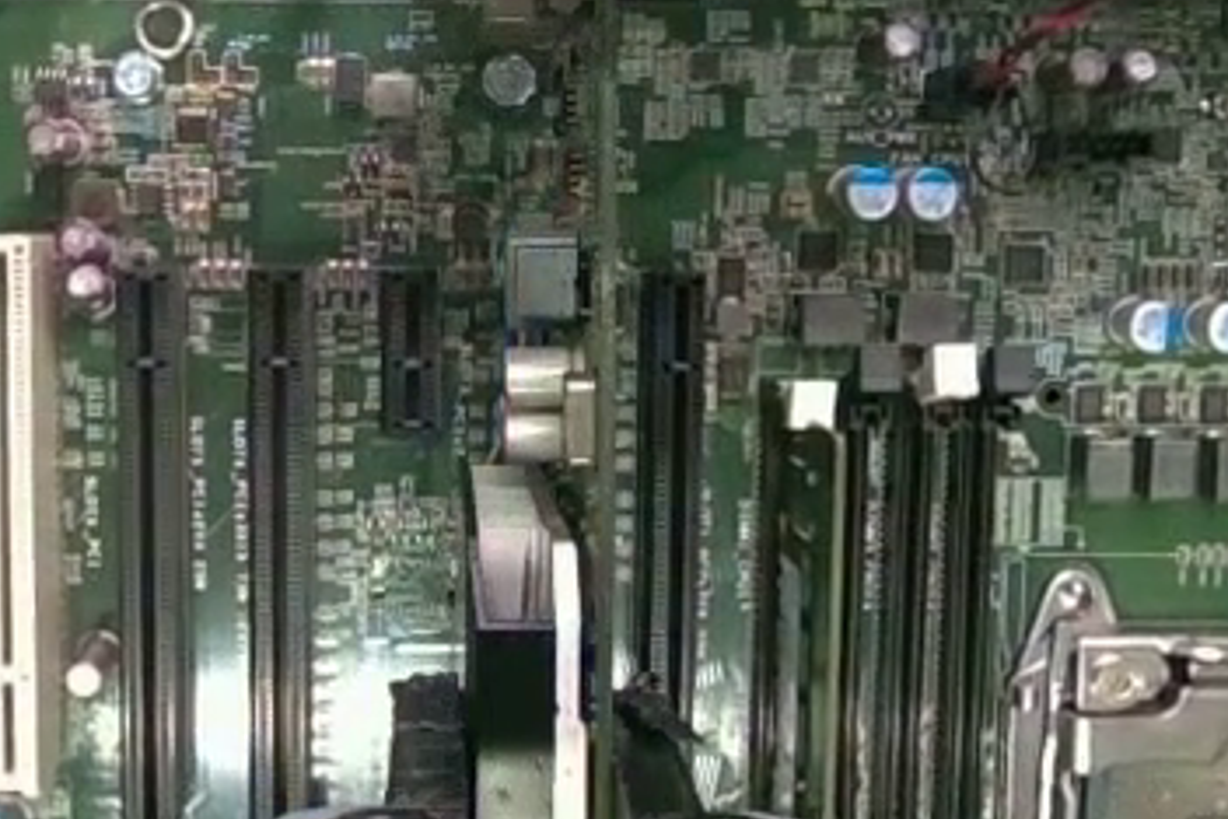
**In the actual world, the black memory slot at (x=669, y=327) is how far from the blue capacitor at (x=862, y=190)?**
~3.6 cm.

